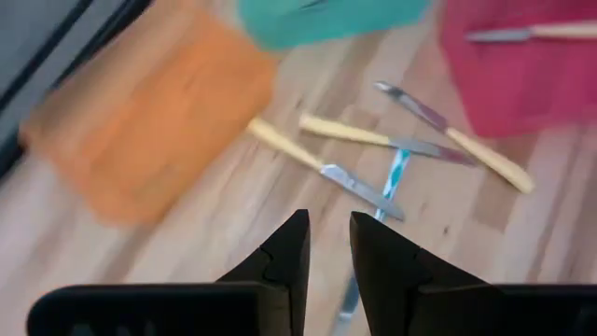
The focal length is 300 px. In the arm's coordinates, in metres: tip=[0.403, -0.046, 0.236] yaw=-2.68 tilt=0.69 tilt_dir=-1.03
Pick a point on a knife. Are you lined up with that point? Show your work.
Knife: at (506, 168)
Spot straight below the gripper: (326, 260)
Error right in the image ≈ 0.207 m
Error up in the image ≈ 0.098 m
Image right, in the arm's axes = (cos(yaw), sin(yaw)) = (cos(-2.68), sin(-2.68)) = (-0.895, -0.445)
Image up, in the arm's axes = (-sin(yaw), cos(yaw)) = (0.445, -0.895)
Move = error right × image right + error up × image up = 0.207 × (-0.895, -0.445) + 0.098 × (0.445, -0.895) = (-0.142, -0.180) m
Target = tip + move = (0.403, -0.046) + (-0.142, -0.180) = (0.261, -0.226) m
Distance to move = √((-0.142)² + (-0.180)²) = 0.229 m
Lined up (within 0.02 m)? 0.229 ≥ 0.02, so no
